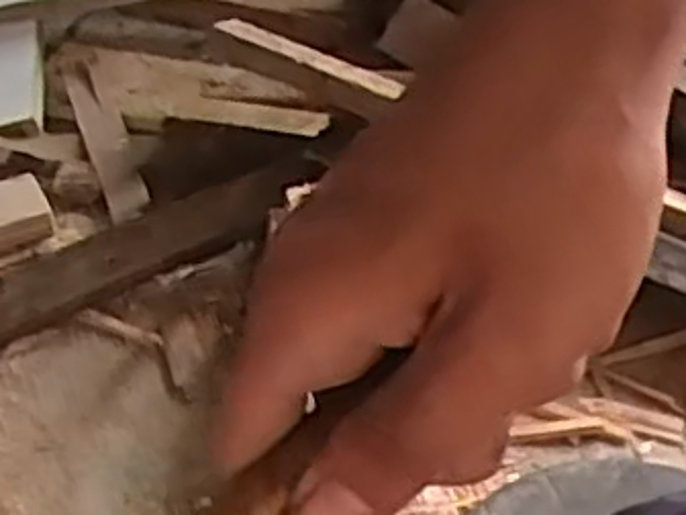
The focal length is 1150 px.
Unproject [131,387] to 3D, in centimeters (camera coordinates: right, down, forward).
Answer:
(-10.2, 6.3, 55.3)

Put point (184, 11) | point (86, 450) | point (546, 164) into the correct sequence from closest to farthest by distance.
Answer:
point (546, 164), point (86, 450), point (184, 11)

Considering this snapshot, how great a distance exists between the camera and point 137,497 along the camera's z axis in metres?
0.506

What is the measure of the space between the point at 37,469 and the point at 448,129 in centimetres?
35.7

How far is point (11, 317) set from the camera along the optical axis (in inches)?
22.74

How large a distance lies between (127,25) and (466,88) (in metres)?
0.619

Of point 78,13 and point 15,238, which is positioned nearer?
point 15,238

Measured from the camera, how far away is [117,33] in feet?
2.688

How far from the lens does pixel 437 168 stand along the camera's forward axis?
0.727 feet

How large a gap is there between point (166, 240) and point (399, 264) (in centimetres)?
39.4

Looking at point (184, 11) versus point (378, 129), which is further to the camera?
point (184, 11)

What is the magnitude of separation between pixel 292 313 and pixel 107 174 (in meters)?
0.461

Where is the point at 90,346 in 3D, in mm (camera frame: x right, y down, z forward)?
(-127, 45, 575)

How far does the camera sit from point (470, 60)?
23.6cm

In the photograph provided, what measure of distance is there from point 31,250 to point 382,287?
0.448 meters

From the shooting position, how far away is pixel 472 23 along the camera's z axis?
24.2 cm

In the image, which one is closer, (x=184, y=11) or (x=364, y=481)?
(x=364, y=481)

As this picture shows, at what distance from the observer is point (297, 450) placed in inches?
9.90

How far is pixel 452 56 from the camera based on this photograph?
24.0 cm

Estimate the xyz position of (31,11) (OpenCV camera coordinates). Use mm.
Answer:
(-205, -162, 746)

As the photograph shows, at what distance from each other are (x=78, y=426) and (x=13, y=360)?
63mm

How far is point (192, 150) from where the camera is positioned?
0.679 metres

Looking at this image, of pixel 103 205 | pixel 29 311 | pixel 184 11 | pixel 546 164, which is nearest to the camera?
pixel 546 164
